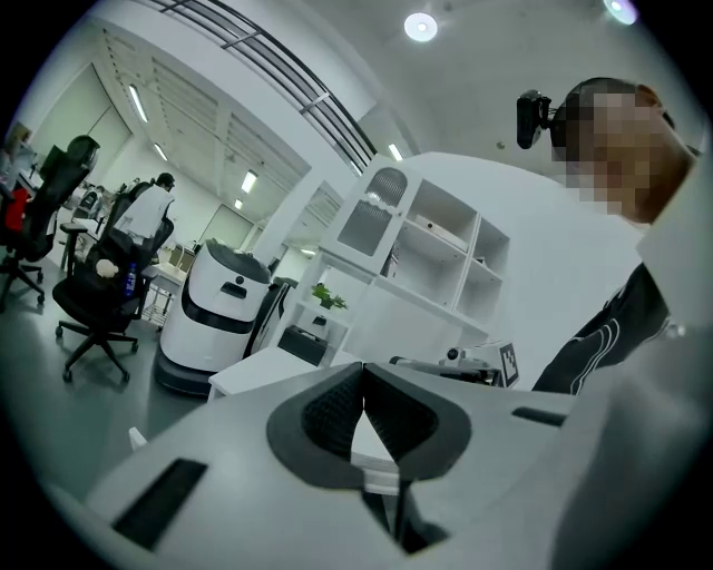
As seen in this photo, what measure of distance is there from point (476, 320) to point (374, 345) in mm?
823

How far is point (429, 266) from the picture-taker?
1.002 metres

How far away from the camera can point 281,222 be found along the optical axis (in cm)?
174.5

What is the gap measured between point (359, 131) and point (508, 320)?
10.616ft

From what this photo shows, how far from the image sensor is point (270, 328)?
134.0 cm

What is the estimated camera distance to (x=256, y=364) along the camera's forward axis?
0.485m

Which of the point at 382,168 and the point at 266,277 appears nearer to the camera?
the point at 382,168

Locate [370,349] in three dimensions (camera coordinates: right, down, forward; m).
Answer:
(0.108, 0.575, 1.390)

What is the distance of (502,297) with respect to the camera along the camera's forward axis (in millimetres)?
752

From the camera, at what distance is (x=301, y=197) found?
181.5cm

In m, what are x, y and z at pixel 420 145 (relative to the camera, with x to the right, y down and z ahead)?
(1.430, -3.148, 3.074)

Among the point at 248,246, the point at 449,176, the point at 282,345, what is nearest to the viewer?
the point at 282,345

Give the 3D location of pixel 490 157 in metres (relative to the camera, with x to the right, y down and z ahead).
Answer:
(2.627, -2.485, 2.333)

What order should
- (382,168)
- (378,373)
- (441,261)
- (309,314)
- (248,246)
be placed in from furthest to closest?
(248,246) → (309,314) → (441,261) → (382,168) → (378,373)

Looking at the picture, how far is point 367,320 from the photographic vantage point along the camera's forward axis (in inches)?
60.18

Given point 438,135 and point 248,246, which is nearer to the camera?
point 438,135

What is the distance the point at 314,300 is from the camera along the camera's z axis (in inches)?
28.68

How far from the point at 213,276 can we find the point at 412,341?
4.648ft

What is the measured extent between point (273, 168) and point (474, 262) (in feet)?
10.977

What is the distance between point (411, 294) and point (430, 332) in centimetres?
59.7

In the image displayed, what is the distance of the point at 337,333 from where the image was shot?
163.3cm

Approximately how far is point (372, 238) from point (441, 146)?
12.808ft

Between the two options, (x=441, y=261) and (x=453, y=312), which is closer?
(x=453, y=312)
